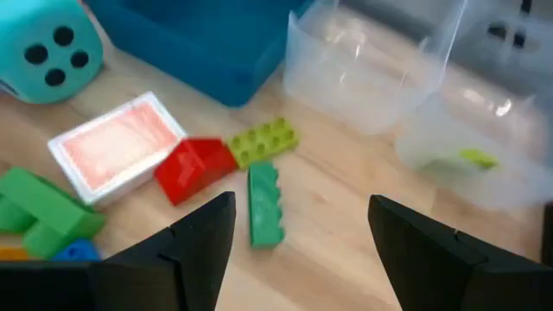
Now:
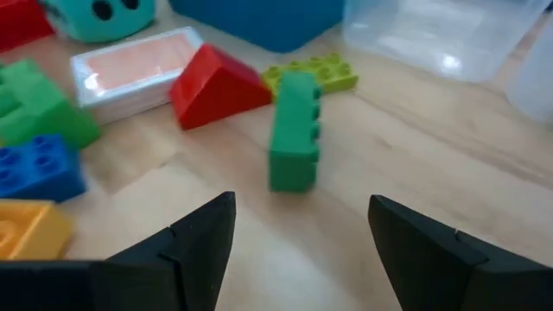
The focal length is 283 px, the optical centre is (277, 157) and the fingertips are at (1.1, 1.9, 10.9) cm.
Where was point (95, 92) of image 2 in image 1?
[93, 187]
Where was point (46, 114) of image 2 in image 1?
[71, 231]
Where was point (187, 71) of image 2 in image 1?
[172, 158]
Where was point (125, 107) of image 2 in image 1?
[120, 192]
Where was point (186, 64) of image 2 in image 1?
[168, 149]
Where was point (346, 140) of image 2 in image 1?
[295, 199]
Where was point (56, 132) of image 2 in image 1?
[79, 238]
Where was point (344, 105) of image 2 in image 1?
[288, 164]
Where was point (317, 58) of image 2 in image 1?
[268, 125]
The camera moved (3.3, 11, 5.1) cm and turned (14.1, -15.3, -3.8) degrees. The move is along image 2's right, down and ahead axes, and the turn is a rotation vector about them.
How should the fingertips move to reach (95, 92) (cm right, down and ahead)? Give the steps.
In image 1: (93, 187)
Lens distortion: small
Without the rotation = (93, 187) rotated by (-14.1, 15.3, 3.8) degrees = (177, 243)
Shift in y = 243 - 92 = 151 px
Pixels from centre = 243 - 157 = 86 px
Depth = (focal length · move down - pixels from centre · move ahead) / shift = (283 · 11 - 86 · 5.1) / 151 = (3113 - 438.6) / 151 = 2674.4 / 151 = 17.7 cm
Right of the camera = (x - centre x) · depth / focal length = (95 - 277) · 17.7 / 283 = -11.4 cm
Down from the camera = (y - centre y) · depth / focal length = (92 - 157) · 17.7 / 283 = -4.1 cm
From the fingertips = (right, down, depth) - fingertips = (-11.4, -4.1, 17.7) - (1.1, 1.9, 10.9) = (-12.5, -6.0, 6.8) cm
Between the fingers? no
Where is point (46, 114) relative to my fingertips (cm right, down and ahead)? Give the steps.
In image 1: (71, 231)
Lens distortion: small
Without the rotation = (71, 231) rotated by (-14.1, 15.3, 3.8) degrees = (152, 284)
Shift in y = 284 - 114 = 170 px
Pixels from centre = 284 - 157 = 127 px
Depth = (focal length · move down - pixels from centre · move ahead) / shift = (283 · 11 - 127 · 5.1) / 170 = (3113 - 647.7) / 170 = 2465.3 / 170 = 14.5 cm
Right of the camera ≈ -12.0 cm
Down from the camera ≈ -2.2 cm
From the fingertips = (right, down, depth) - fingertips = (-12.0, -2.2, 14.5) - (1.1, 1.9, 10.9) = (-13.1, -4.1, 3.6) cm
Between the fingers? no
